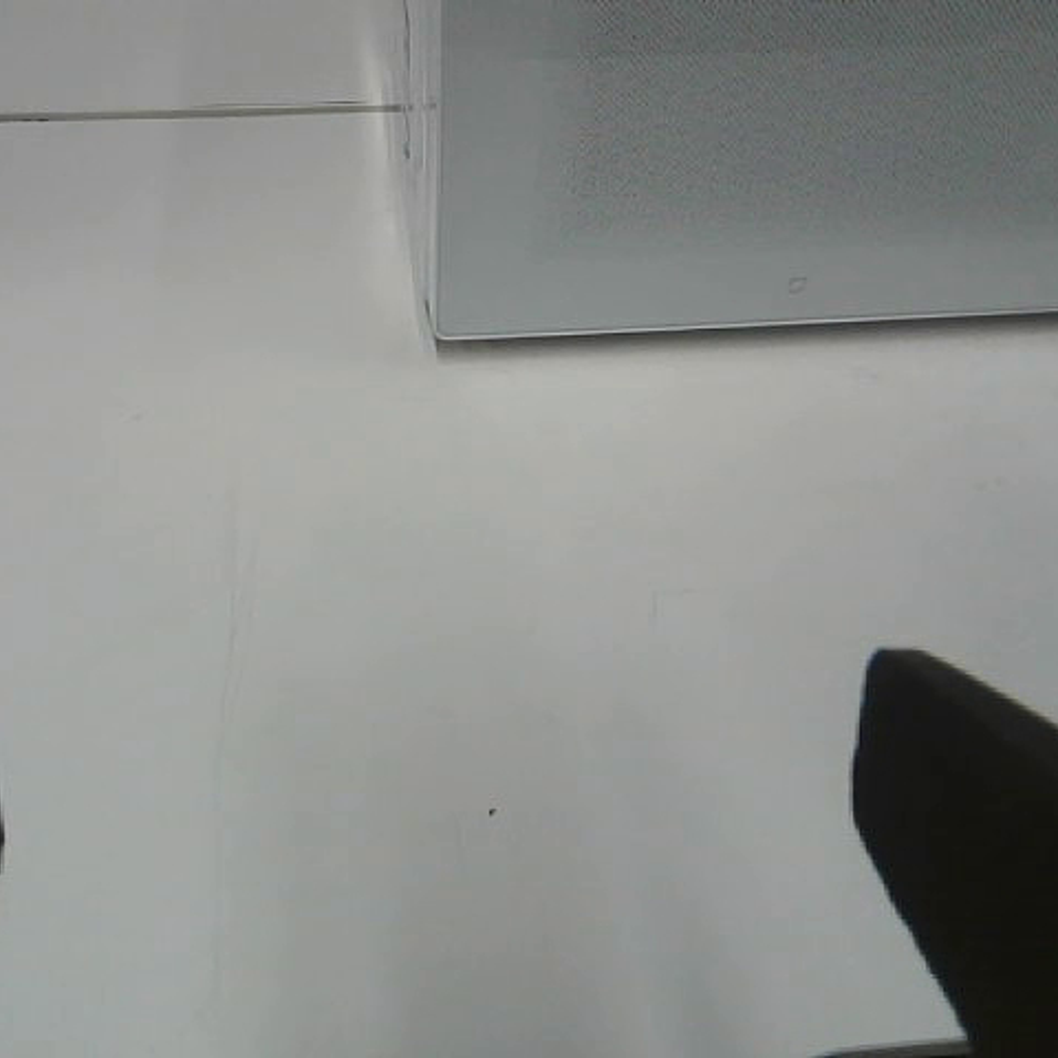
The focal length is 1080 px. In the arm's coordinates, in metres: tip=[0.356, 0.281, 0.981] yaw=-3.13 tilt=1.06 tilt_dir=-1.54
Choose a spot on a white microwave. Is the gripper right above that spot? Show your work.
White microwave: pixel (624, 164)
Going straight down, the gripper lands: below the picture
Gap right in the picture ≈ 0.082 m
Gap up in the picture ≈ 0.350 m
Picture right, in the arm's axes = (cos(yaw), sin(yaw)) = (cos(-3.13), sin(-3.13)) = (-1.000, -0.012)
Picture up, in the arm's axes = (-sin(yaw), cos(yaw)) = (0.012, -1.000)
Move = gap right × picture right + gap up × picture up = 0.082 × (-1.000, -0.012) + 0.350 × (0.012, -1.000) = (-0.078, -0.351) m
Target = tip + move = (0.356, 0.281) + (-0.078, -0.351) = (0.278, -0.070) m
Length of the move = √((-0.078)² + (-0.351)²) = 0.360 m
Lined up (within 0.02 m)? 0.360 ≥ 0.02, so no
